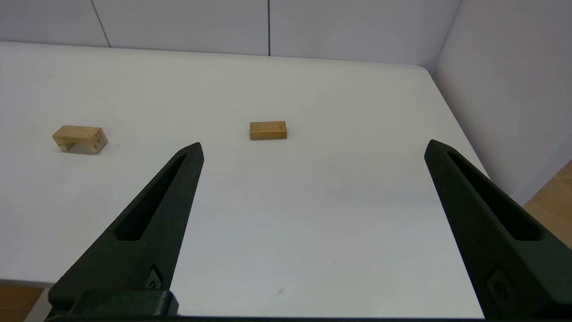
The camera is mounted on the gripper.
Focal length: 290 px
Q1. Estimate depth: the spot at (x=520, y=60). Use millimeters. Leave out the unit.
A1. 411

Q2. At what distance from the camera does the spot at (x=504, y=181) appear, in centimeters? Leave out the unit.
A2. 42.1

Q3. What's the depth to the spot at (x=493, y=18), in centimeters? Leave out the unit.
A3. 47.5

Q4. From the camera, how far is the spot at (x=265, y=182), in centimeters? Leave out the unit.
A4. 39.0

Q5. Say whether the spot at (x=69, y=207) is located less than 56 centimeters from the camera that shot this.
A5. yes

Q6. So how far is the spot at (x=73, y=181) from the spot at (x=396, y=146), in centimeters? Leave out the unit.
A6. 46.6

